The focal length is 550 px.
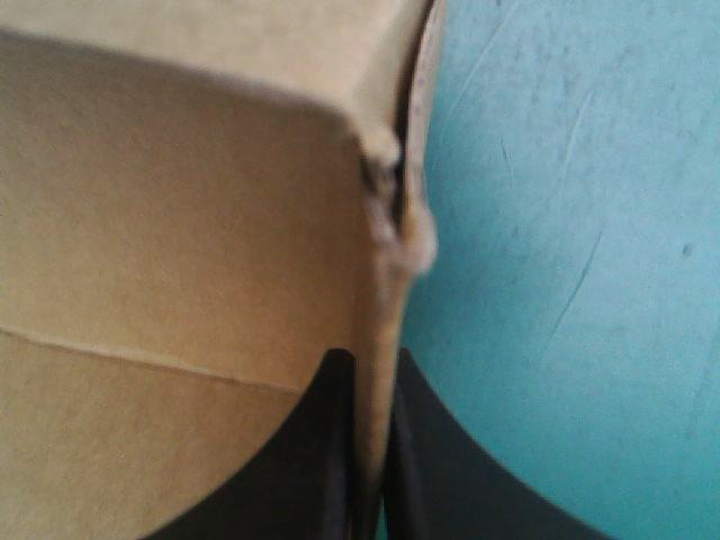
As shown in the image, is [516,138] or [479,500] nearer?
[479,500]

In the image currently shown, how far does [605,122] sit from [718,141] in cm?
3.9

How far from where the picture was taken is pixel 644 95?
0.201 m

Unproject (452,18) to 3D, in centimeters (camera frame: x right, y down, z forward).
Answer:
(3.5, -8.4, 20.8)

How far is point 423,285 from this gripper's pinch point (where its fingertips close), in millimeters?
104

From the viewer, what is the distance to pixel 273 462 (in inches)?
3.04

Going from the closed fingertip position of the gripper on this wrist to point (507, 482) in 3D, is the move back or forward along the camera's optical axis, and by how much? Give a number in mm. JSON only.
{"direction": "back", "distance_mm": 50}

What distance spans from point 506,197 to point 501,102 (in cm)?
3.5

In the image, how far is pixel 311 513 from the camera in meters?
0.064

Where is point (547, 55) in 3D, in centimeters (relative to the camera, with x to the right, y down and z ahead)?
(6.9, -6.9, 20.4)

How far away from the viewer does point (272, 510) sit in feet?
0.213

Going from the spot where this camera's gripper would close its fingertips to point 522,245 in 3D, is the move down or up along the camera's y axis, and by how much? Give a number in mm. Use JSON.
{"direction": "up", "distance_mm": 31}

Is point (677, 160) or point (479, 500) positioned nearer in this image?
point (479, 500)

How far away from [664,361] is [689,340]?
12mm

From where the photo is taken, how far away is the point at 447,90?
0.211 meters

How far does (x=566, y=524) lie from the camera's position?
62 millimetres

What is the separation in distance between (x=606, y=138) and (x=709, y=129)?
0.112 ft

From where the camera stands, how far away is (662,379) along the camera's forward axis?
21.2cm

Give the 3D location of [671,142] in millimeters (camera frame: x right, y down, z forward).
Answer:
(112, -37, 202)

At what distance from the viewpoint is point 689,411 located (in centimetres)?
21.2

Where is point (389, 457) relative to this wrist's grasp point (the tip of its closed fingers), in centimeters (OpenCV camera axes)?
(0.3, 0.1, -3.6)

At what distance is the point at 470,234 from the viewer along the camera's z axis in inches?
8.55

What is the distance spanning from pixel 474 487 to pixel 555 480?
0.178m

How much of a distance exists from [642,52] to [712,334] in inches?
4.19
